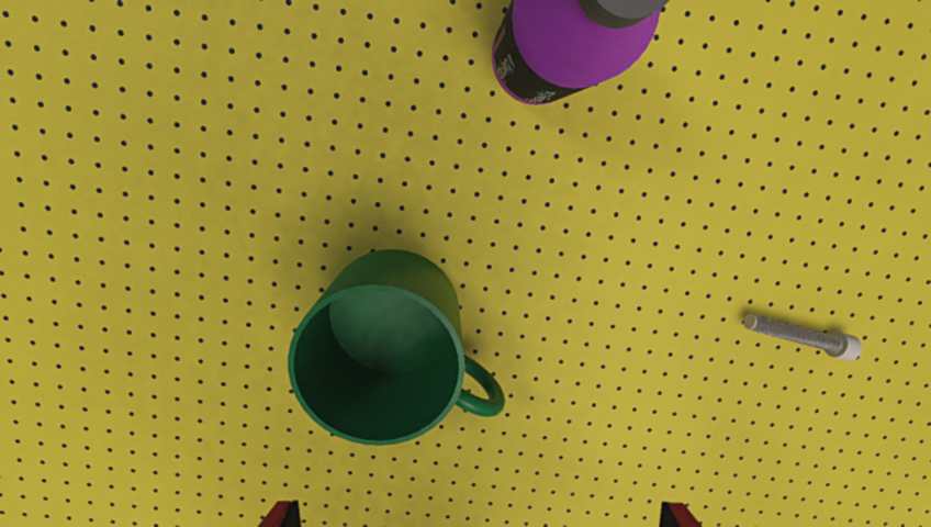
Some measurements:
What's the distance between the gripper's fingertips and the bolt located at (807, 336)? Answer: The gap is 292 mm.
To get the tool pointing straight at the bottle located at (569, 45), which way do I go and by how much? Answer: Roughly 32 mm right and 143 mm up.
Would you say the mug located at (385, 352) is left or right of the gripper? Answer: Left, as far as I can tell.
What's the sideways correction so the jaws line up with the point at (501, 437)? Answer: 19 mm right, more or less.
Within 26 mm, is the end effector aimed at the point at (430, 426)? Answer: No
